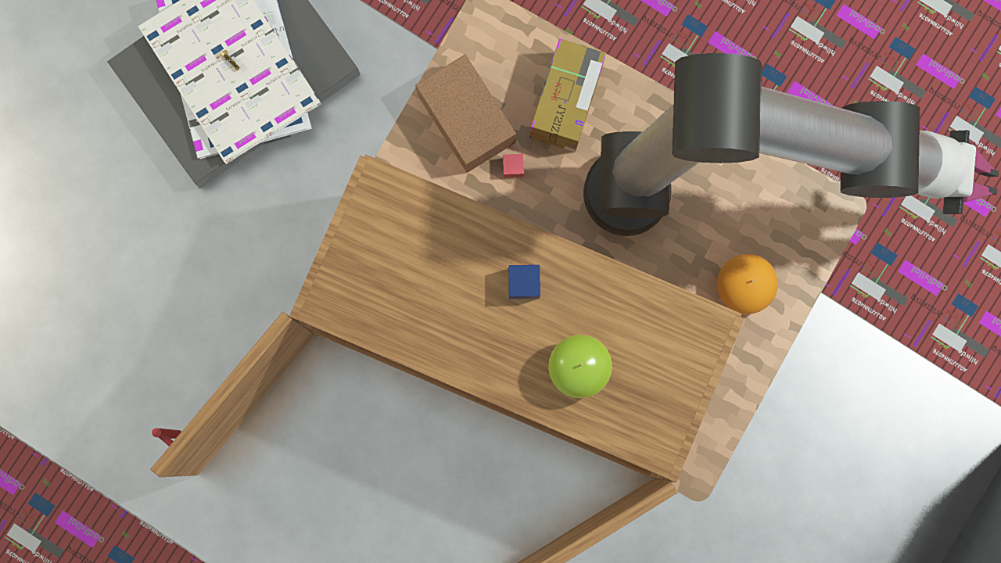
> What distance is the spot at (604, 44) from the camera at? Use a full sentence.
The photo places the spot at (604, 44) at a depth of 2.85 meters.
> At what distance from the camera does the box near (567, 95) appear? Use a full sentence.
Measured from the camera, the box near (567, 95) is 2.14 meters away.
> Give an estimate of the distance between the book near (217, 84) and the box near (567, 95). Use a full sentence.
The distance from the book near (217, 84) to the box near (567, 95) is 0.44 meters.
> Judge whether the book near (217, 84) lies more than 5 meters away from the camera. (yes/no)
no
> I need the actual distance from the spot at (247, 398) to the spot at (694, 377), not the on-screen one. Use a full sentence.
The distance of the spot at (247, 398) from the spot at (694, 377) is about 0.54 meters.
